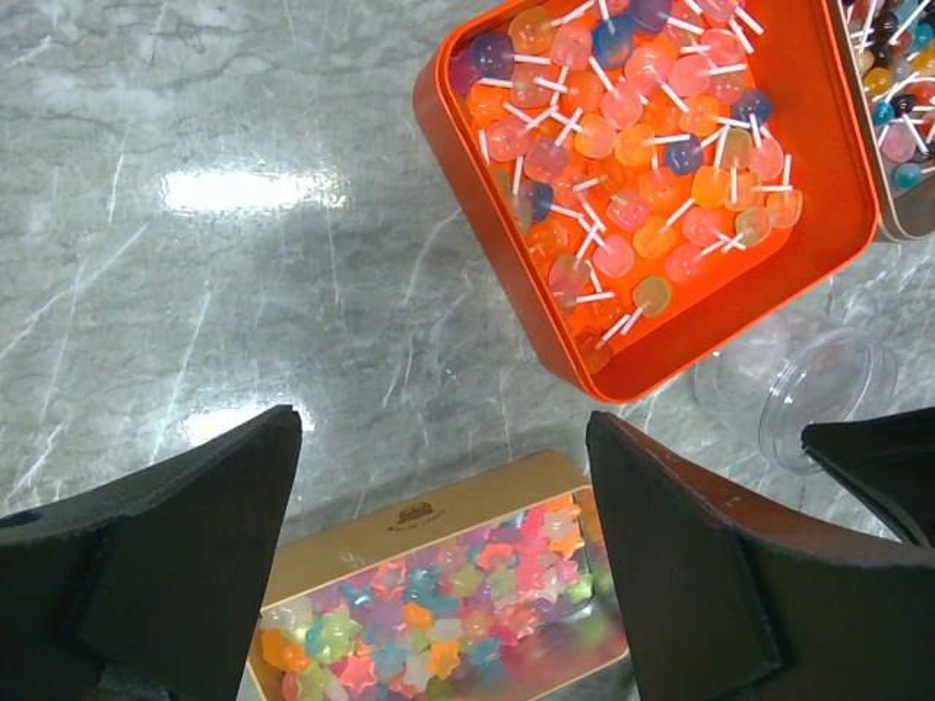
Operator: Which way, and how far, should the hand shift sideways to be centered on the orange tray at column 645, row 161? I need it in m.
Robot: 0.100 right
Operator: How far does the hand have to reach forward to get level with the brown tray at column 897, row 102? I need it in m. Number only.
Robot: 0.252
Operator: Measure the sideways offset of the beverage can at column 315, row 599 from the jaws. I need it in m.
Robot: not visible
